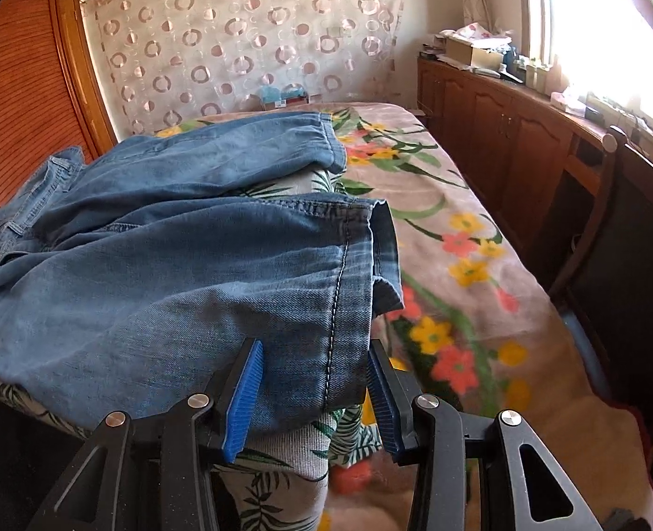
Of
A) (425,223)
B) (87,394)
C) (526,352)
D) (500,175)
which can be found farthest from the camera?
(500,175)

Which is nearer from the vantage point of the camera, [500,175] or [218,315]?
[218,315]

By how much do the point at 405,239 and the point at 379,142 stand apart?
51.0cm

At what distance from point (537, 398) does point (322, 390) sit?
47.2 centimetres

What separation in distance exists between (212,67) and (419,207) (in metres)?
1.850

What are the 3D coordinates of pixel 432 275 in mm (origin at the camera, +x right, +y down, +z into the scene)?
(201, 16, 535)

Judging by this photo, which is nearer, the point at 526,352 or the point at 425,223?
the point at 526,352

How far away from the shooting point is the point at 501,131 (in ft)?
3.522

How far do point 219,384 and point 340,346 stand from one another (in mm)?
51

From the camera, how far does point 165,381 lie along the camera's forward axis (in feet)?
0.372

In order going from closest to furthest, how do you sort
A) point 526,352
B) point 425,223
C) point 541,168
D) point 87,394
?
point 87,394
point 526,352
point 425,223
point 541,168

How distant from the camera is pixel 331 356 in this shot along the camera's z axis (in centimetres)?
11.4

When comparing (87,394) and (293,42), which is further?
(293,42)

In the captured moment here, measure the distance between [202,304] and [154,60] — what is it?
233.5cm

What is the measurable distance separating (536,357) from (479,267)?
21.7 centimetres

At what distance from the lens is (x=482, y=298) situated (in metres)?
0.496

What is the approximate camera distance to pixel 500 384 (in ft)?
1.275

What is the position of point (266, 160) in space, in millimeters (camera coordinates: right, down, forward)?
(-64, -115, 305)

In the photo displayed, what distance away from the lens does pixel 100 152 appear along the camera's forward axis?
3.668ft

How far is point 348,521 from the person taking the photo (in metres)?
0.318

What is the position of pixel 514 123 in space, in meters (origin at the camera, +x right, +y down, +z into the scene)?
(0.808, -0.617, 0.973)

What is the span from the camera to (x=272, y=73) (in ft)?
5.635

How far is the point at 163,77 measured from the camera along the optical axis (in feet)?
5.210
